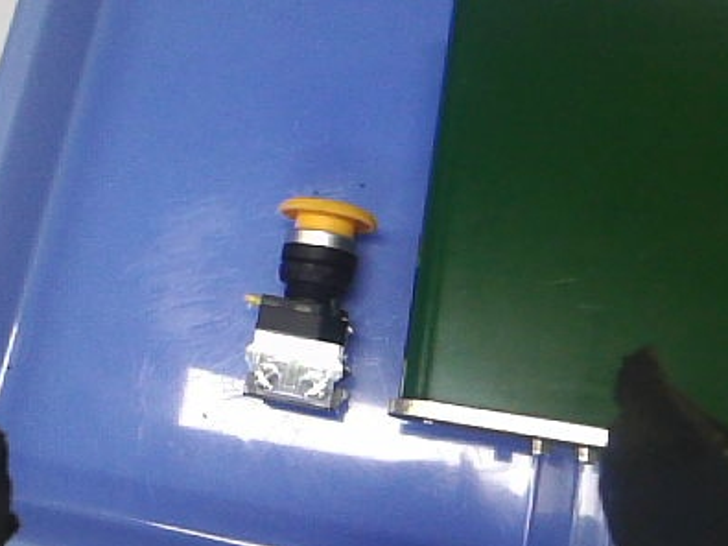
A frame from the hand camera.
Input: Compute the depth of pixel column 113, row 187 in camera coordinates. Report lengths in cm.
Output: 37.3
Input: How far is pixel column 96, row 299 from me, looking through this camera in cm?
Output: 36.1
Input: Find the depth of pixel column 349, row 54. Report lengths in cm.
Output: 37.8
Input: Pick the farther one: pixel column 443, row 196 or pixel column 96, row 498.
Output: pixel column 96, row 498
